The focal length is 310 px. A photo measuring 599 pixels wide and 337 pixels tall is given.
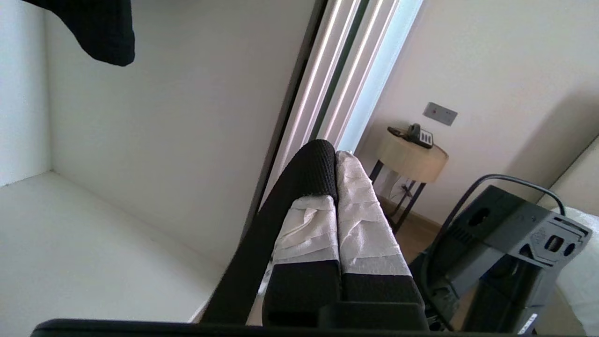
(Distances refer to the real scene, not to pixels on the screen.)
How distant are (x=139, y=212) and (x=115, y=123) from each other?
0.189 m

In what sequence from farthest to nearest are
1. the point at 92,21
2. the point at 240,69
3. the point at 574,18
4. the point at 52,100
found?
1. the point at 574,18
2. the point at 52,100
3. the point at 240,69
4. the point at 92,21

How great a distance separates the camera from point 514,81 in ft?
5.962

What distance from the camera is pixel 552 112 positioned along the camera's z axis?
1.803 m

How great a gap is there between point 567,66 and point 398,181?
1.166 meters

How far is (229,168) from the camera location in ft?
1.691

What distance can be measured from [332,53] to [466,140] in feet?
6.424

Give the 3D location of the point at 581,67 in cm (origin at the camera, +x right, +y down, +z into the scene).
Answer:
(158.3, -59.3, 169.3)

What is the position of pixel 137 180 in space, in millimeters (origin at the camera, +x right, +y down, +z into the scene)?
(-323, 16, 602)

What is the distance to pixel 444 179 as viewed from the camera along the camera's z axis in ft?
7.016

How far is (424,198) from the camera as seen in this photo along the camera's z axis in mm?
2230

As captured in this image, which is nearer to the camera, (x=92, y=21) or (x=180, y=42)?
(x=92, y=21)

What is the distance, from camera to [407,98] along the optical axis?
2.037 m

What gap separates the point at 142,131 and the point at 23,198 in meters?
0.298

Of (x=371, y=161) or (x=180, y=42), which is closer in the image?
(x=180, y=42)

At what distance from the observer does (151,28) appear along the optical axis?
464mm

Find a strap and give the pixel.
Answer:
(262, 243)

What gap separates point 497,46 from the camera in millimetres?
1791
